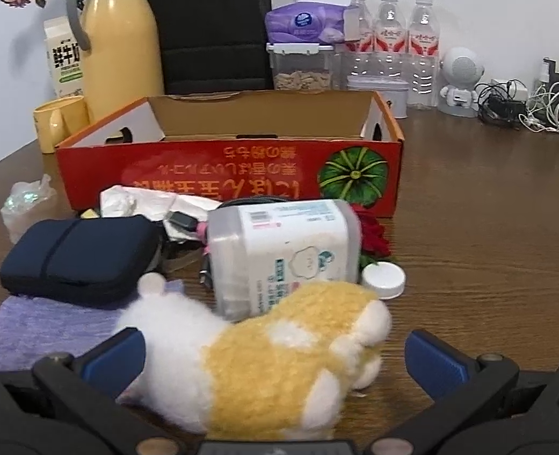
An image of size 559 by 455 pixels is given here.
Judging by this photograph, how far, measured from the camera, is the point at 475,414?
0.07 meters

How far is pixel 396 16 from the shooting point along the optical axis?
2.201 ft

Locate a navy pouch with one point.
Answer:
[82,253]

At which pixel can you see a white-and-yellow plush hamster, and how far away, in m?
(270,365), 0.139 m

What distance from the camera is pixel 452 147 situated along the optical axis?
0.53 meters

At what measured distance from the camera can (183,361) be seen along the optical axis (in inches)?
5.97

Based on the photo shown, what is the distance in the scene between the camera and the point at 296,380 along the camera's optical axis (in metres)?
0.13

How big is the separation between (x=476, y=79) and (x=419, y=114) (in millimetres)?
140

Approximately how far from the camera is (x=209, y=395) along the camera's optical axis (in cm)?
13.8

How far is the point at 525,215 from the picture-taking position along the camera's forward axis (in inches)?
13.55

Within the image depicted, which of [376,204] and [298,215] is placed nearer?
[298,215]

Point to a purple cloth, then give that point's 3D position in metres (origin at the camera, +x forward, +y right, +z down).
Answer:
(40, 325), at (0.228, -0.161, 0.065)

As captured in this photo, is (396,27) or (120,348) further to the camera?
(396,27)

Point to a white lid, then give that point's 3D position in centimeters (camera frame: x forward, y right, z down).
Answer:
(383, 279), at (25.6, 6.9, 3.4)

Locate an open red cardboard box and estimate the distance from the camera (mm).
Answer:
(233,172), 339 mm

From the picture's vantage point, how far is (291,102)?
52.5cm

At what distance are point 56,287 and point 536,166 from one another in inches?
22.15

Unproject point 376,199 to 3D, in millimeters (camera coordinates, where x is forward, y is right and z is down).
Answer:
(336, 83, -24)

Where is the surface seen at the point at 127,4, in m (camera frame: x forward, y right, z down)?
(0.533, -0.241, -0.358)

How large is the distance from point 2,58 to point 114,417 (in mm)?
1168

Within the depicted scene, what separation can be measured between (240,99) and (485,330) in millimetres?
433

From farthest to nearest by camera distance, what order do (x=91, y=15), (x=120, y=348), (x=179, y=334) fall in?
(x=91, y=15)
(x=179, y=334)
(x=120, y=348)
